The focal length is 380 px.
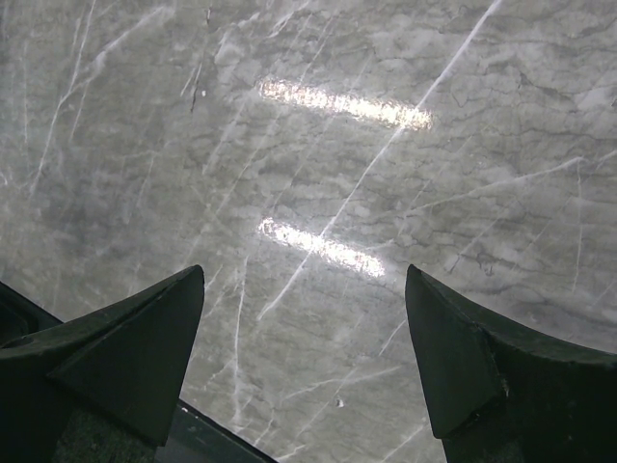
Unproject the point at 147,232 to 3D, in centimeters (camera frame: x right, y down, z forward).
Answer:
(-14.5, 0.3, 32.3)

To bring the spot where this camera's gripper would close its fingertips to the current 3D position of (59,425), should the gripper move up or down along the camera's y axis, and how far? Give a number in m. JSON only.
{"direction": "down", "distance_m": 0.017}

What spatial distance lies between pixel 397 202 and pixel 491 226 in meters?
0.054

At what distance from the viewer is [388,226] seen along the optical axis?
23.4 centimetres

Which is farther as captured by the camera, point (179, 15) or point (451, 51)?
point (179, 15)

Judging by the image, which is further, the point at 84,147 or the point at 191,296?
the point at 84,147

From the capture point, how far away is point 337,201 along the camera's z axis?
247 mm

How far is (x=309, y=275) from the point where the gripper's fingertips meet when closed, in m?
0.112

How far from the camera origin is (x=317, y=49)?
0.793ft

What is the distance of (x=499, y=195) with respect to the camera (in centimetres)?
20.6

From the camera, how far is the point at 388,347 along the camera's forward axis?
9.54 inches

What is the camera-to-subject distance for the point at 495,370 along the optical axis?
7.4 centimetres

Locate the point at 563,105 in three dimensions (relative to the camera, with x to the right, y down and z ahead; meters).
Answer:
(0.125, -0.063, 0.190)

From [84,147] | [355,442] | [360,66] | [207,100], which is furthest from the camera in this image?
[84,147]

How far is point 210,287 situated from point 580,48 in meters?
0.278

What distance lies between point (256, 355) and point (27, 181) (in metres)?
0.313

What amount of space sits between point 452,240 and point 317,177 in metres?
0.094

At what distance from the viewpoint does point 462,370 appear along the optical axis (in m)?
0.090

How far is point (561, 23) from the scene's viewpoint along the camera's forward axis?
7.34 inches

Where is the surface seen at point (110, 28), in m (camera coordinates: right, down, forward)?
(-0.175, -0.171, 0.318)

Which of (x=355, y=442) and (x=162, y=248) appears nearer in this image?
(x=355, y=442)

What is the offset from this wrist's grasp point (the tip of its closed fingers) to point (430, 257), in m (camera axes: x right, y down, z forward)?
(0.073, -0.002, 0.076)

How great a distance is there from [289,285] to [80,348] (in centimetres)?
19.7

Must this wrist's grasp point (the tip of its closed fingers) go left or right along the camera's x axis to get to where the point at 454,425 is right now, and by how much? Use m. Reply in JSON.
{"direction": "right", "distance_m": 0.040}

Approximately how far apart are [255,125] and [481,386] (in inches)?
9.01

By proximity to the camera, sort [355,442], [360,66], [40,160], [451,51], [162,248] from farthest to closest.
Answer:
[40,160] > [162,248] > [355,442] > [360,66] > [451,51]

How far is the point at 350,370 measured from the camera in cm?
25.5
